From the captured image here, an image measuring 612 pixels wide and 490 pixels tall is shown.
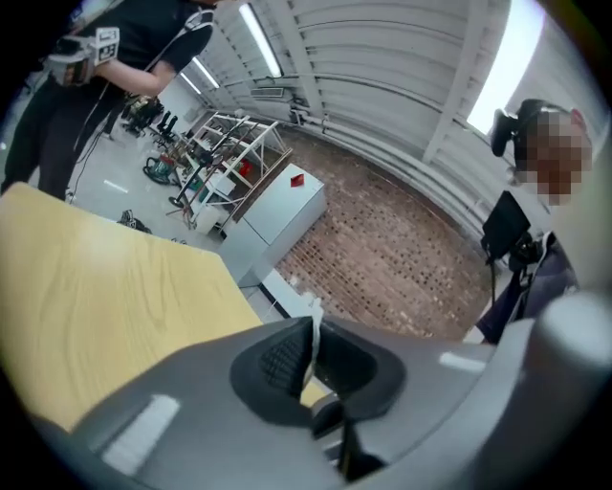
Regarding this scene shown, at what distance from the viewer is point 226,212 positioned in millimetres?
2357

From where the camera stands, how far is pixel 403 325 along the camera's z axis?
1431 millimetres

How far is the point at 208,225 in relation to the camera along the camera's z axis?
1.897m

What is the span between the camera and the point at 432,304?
4.516ft

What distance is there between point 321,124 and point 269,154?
45.06 inches

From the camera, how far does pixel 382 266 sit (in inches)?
65.06

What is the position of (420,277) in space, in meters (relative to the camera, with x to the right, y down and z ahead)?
(1.343, 0.393, 1.494)

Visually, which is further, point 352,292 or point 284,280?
point 284,280

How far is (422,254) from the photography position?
1539mm

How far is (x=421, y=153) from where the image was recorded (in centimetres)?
152.5

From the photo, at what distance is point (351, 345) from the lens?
0.245 feet

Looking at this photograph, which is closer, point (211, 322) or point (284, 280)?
point (211, 322)

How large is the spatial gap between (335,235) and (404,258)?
0.935 meters

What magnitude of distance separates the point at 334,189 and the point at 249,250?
143.1cm

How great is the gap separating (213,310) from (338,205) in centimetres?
191.8

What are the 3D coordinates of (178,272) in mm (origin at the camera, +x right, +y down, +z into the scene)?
(-314, 65, 269)

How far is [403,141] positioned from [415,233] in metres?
1.337

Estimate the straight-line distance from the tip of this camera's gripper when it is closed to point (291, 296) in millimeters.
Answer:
1896

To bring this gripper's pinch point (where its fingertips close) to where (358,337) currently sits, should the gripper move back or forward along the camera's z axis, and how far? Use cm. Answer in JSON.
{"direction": "back", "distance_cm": 3.4}

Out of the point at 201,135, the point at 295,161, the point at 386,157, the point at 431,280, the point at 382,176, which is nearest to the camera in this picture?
the point at 431,280

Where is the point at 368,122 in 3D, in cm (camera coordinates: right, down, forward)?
(88.6, -188.0, 171.3)

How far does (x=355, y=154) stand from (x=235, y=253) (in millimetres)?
2269

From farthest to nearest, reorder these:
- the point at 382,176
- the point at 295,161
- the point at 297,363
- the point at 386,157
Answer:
1. the point at 295,161
2. the point at 382,176
3. the point at 386,157
4. the point at 297,363

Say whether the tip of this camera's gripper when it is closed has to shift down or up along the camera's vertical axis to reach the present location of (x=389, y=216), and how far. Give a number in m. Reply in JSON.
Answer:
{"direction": "up", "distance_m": 0.426}

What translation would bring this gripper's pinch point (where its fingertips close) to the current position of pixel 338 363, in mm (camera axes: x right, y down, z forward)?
(11, 26, -30)

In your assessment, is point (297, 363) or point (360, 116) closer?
point (297, 363)

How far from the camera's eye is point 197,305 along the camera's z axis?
0.819 feet
